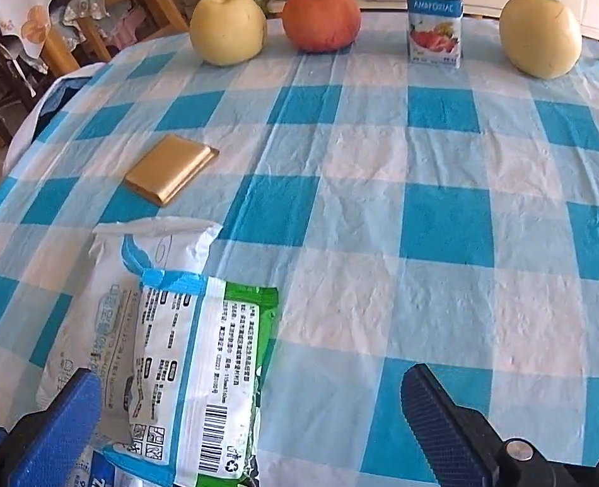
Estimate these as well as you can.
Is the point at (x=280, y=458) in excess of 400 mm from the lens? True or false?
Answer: false
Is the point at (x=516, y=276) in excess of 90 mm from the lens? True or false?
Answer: true
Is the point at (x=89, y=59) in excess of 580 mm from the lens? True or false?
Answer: true
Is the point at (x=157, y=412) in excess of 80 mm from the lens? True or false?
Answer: true
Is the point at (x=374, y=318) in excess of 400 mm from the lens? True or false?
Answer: false
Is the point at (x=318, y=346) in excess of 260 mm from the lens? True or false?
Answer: false
